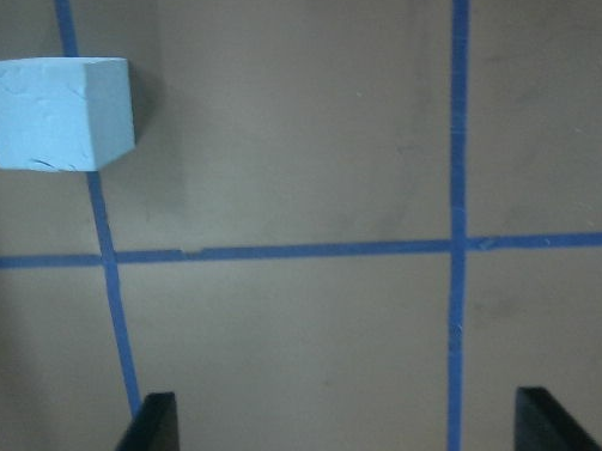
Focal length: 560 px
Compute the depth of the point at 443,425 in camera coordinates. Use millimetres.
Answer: about 424 millimetres
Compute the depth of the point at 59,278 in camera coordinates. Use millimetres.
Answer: about 413 millimetres
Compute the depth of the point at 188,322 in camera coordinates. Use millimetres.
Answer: about 415 millimetres
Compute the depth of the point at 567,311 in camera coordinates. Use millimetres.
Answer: about 382 millimetres
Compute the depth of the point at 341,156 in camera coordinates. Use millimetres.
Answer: about 359 millimetres
